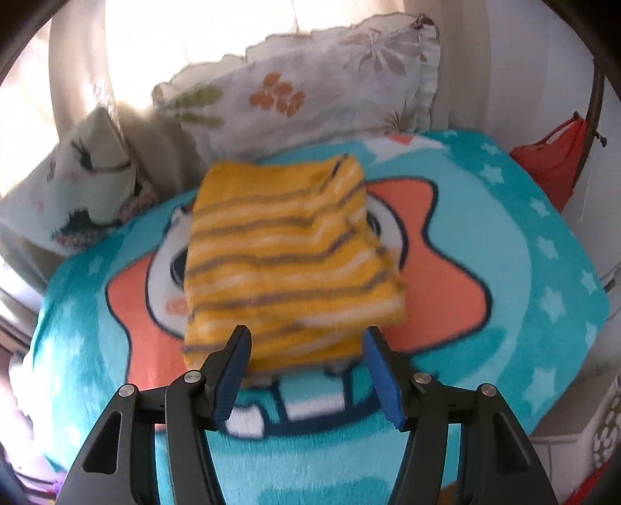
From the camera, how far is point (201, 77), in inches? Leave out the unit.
9.7
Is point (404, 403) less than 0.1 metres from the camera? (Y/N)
Y
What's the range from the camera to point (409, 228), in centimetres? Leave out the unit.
27.3
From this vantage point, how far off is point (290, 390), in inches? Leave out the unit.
7.8
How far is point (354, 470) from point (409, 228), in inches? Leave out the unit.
10.6
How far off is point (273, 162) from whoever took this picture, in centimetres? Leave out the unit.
37.9
